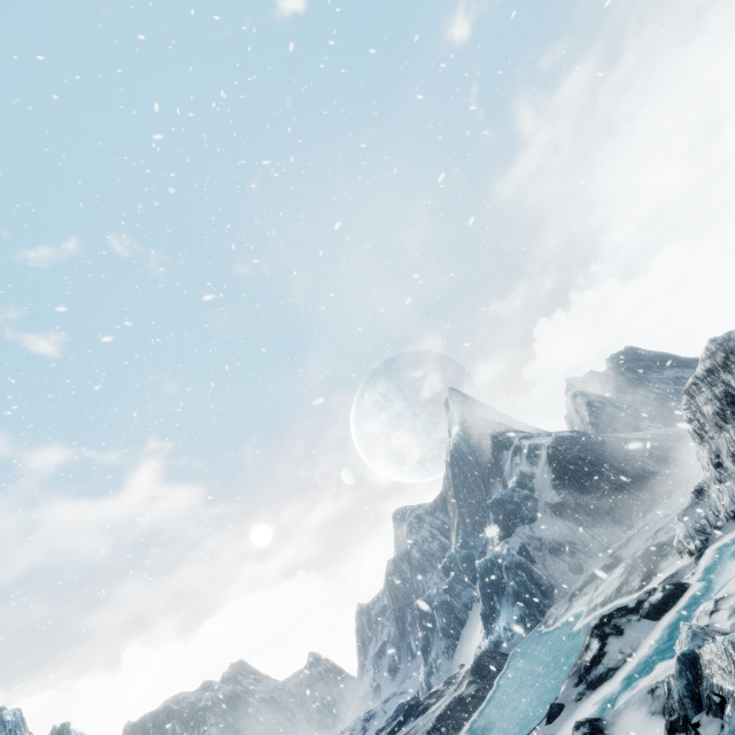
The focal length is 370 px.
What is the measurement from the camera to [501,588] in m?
32.8

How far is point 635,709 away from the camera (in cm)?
857

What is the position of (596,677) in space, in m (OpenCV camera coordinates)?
(7.03, 9.50, 11.28)

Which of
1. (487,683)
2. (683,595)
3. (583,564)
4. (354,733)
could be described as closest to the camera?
(683,595)

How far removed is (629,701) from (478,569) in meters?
29.3

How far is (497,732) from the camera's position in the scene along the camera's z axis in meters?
15.3

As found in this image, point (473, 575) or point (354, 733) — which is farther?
point (354, 733)

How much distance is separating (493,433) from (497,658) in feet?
118

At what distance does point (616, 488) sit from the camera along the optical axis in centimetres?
3422

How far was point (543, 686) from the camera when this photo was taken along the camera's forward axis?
1606 centimetres

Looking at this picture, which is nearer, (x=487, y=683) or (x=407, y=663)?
(x=487, y=683)

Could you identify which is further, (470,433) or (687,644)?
(470,433)

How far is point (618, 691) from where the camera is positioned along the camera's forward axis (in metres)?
10.4

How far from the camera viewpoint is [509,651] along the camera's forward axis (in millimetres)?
26891

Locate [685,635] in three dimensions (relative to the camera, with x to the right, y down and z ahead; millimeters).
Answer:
(5971, 5042, 6910)

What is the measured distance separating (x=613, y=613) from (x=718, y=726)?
950 cm

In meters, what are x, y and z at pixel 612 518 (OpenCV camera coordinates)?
(21.58, 13.29, 32.34)

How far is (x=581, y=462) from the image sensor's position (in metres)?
38.1

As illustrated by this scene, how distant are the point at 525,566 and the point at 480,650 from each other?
7895 millimetres

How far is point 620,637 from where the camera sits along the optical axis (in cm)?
1196

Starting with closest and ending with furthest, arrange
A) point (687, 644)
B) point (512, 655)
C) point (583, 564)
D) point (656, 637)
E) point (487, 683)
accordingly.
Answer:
point (687, 644) → point (656, 637) → point (487, 683) → point (512, 655) → point (583, 564)

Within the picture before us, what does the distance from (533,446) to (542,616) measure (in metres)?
22.5

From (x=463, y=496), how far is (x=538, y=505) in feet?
66.5
